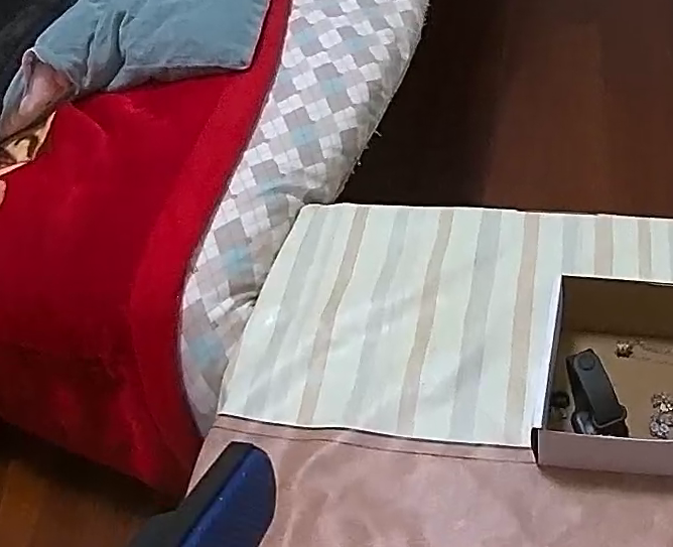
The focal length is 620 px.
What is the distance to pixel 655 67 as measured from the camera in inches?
50.88

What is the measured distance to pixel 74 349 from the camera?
0.585 meters

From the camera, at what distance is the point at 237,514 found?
10.5 cm

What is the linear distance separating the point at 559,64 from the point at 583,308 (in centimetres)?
113.6

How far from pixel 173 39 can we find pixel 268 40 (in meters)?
0.124

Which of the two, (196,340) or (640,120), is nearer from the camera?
(196,340)

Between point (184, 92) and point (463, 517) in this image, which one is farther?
point (184, 92)

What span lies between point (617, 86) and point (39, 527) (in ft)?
5.024

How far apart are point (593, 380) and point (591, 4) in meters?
1.512

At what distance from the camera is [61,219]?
24.55 inches

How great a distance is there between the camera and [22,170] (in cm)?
73.8

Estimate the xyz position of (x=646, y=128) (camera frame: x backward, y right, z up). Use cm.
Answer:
(-117.7, 65.1, 31.8)

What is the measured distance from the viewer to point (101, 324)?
555 millimetres

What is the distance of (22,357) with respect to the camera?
2.106ft

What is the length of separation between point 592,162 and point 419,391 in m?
0.881

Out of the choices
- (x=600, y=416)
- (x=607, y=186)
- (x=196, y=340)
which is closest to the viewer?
(x=600, y=416)

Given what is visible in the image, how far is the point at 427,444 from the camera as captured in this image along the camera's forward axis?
438mm

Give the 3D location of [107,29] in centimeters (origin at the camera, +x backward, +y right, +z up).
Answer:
(-76.9, -33.6, 32.1)

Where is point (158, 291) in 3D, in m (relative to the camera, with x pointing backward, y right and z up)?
(-0.538, -0.161, -0.016)

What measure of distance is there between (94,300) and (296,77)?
358 mm

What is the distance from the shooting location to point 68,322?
57.3 centimetres

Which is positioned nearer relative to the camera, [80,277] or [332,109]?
[80,277]

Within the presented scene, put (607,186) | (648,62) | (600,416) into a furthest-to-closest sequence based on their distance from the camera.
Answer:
(648,62) → (607,186) → (600,416)
